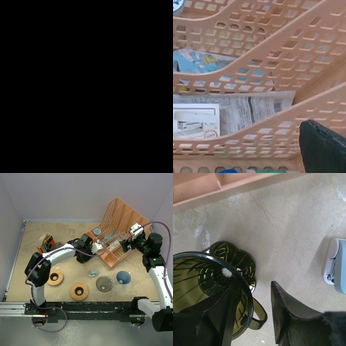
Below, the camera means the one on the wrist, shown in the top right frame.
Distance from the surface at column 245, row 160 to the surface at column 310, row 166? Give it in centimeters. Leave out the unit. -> 32.1
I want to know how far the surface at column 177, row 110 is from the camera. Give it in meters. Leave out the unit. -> 0.389
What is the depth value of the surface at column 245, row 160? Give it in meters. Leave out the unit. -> 0.453
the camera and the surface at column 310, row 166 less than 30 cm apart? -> Yes.
